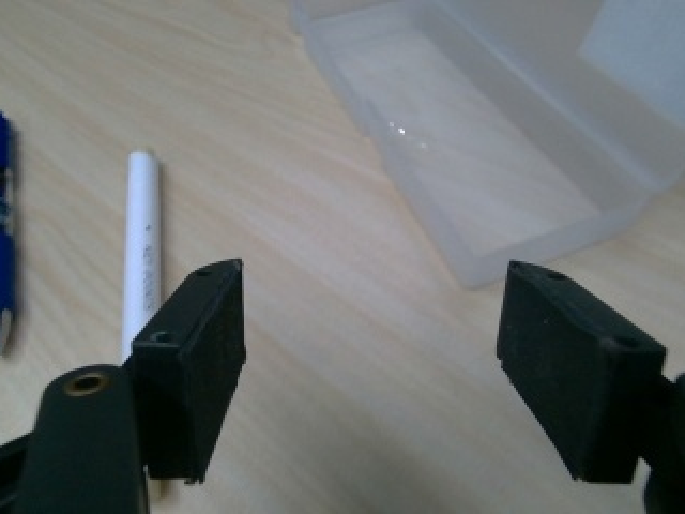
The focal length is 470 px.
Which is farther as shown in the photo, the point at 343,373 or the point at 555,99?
the point at 555,99

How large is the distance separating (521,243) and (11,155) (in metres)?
0.239

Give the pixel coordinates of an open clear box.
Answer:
(516, 129)

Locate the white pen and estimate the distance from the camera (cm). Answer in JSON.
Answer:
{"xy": [142, 243], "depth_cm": 17.4}

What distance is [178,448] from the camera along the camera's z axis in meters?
0.069

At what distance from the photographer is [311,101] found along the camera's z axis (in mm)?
239

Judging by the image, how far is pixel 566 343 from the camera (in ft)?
0.254

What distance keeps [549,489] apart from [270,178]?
153 mm

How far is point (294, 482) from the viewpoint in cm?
13.2

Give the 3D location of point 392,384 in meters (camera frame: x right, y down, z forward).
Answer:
(0.016, 0.040, 0.148)

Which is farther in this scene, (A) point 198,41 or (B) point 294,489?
(A) point 198,41

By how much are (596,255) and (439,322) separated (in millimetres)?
64

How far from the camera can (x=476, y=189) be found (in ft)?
0.635

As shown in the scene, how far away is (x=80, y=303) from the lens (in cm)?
17.1

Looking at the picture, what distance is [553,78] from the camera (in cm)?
23.5

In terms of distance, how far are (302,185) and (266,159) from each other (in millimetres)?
25

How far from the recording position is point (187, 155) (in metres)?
0.218

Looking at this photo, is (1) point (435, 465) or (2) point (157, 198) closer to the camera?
(1) point (435, 465)

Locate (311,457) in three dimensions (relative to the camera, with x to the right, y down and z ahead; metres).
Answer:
(-0.009, 0.059, 0.136)
